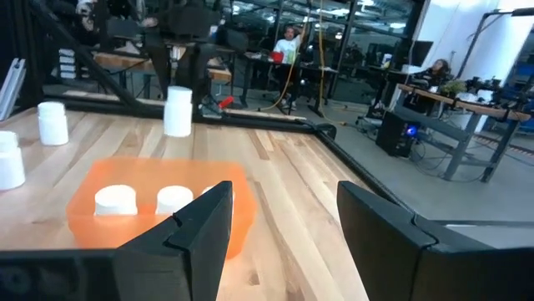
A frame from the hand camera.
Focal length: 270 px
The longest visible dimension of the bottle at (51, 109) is 7.7 cm.
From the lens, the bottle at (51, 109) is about 47.1 cm away.
